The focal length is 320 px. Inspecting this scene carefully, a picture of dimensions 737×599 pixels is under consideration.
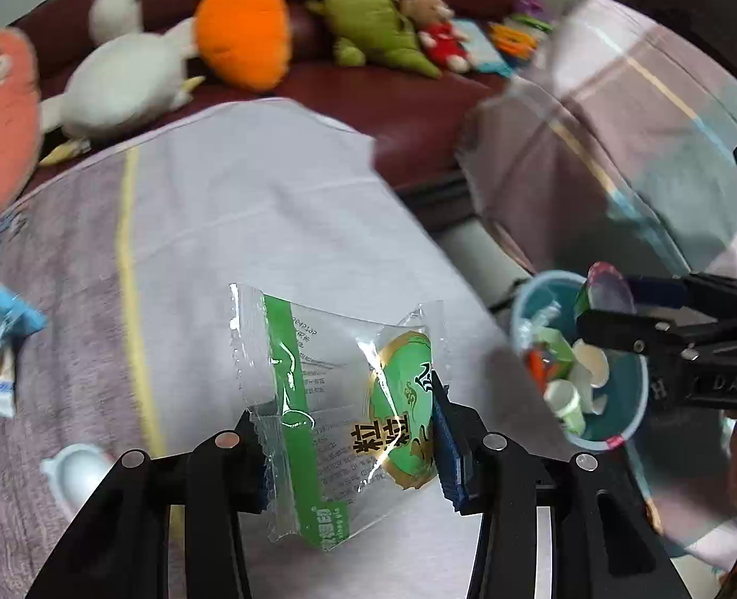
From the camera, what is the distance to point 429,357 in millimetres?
100

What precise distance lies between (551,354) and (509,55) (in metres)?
1.28

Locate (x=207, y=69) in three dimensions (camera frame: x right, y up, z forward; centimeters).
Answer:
(-38.6, 56.3, 56.9)

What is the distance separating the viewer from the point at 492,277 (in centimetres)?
91.9

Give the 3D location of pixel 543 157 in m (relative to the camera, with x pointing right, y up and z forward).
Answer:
(0.252, 0.202, 0.384)

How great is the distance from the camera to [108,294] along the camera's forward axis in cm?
20.8

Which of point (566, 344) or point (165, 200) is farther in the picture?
point (566, 344)

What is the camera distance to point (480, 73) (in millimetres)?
889

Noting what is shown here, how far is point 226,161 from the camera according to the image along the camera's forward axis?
0.31m

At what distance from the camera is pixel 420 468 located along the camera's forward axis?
8.5 centimetres

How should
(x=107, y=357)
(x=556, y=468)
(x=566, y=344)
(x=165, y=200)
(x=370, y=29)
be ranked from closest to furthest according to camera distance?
1. (x=556, y=468)
2. (x=107, y=357)
3. (x=165, y=200)
4. (x=566, y=344)
5. (x=370, y=29)

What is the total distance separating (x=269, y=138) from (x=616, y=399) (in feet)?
1.86

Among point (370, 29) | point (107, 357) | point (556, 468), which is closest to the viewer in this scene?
point (556, 468)

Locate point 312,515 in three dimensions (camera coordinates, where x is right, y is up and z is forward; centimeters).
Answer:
(-1.5, -5.8, 7.2)

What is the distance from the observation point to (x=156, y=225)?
25.0cm

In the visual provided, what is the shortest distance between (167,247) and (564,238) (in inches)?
19.39

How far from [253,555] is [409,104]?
28.92 inches

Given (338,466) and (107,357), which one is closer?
(338,466)

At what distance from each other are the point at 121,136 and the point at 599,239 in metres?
0.76

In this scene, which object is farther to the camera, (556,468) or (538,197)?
(538,197)

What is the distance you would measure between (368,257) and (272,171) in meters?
0.15

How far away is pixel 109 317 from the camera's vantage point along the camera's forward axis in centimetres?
19.9

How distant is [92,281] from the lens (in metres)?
0.21
